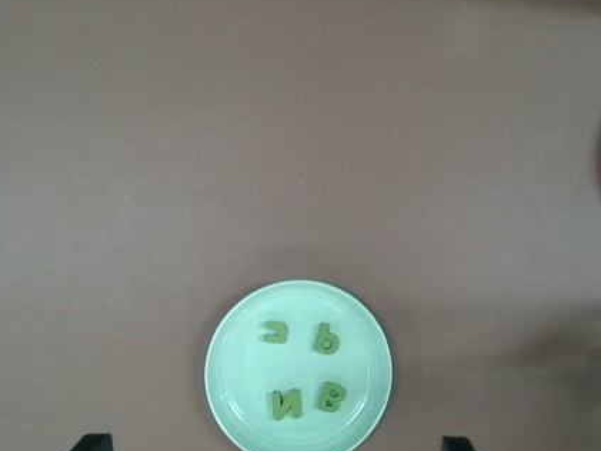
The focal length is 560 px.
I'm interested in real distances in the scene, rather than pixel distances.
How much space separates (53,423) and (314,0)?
54.9 cm

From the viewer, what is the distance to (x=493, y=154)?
25.30 inches

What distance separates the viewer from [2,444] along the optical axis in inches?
22.80

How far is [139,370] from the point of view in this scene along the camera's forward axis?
595 millimetres

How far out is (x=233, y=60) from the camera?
0.63m

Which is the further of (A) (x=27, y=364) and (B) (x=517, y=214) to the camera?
(B) (x=517, y=214)

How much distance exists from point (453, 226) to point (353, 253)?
0.394ft

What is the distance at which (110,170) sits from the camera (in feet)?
2.00

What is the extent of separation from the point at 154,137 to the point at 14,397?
317mm

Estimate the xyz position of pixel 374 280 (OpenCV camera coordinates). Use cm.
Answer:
(8.4, 6.2, 62.0)

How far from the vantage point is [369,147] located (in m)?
0.63

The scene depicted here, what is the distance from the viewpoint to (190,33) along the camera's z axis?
629 millimetres

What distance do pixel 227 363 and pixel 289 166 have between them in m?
0.23

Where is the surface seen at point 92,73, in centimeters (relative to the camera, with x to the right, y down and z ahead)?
(-22.8, -16.6, 61.8)

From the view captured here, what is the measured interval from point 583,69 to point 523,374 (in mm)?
369

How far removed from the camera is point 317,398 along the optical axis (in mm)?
600

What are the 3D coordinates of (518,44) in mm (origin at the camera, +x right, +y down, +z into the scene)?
(257, -212, 656)

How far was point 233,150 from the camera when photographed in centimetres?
62.1

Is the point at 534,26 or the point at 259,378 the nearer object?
the point at 259,378

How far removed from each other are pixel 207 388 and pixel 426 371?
9.59 inches
